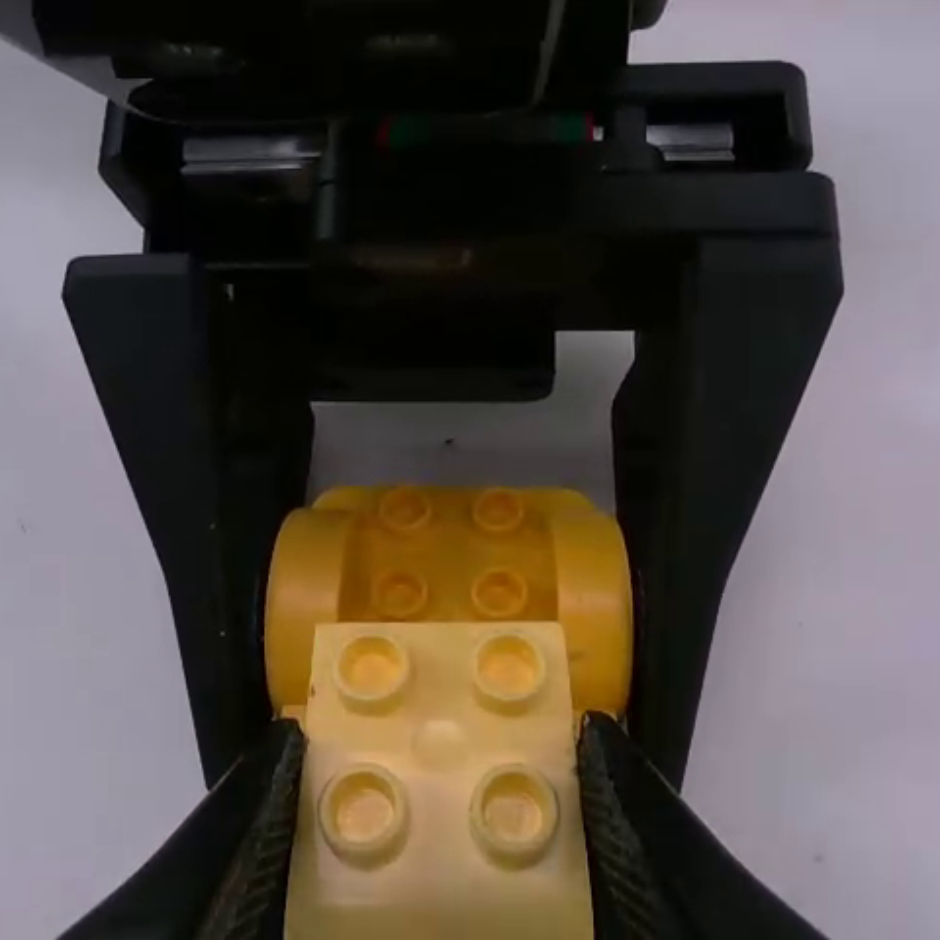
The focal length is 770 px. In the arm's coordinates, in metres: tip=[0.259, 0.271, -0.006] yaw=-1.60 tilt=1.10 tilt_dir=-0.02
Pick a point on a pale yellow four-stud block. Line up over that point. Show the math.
Pale yellow four-stud block: at (437, 786)
Spot straight below the gripper: (444, 760)
Error right in the image ~ -0.001 m
Error up in the image ~ -0.005 m
Image right, in the arm's axes = (cos(yaw), sin(yaw)) = (cos(-1.60), sin(-1.60)) = (-0.029, -1.000)
Image up, in the arm's axes = (-sin(yaw), cos(yaw)) = (1.000, -0.029)
Move = error right * image right + error up * image up = -0.001 * (-0.029, -1.000) + (-0.005) * (1.000, -0.029) = (-0.005, 0.001) m
Target = tip + move = (0.259, 0.271) + (-0.005, 0.001) = (0.254, 0.272) m
Length of the move = sqrt((-0.005)**2 + 0.001**2) = 0.005 m
Already lined up (within 0.02 m)? 0.005 < 0.02, so yes
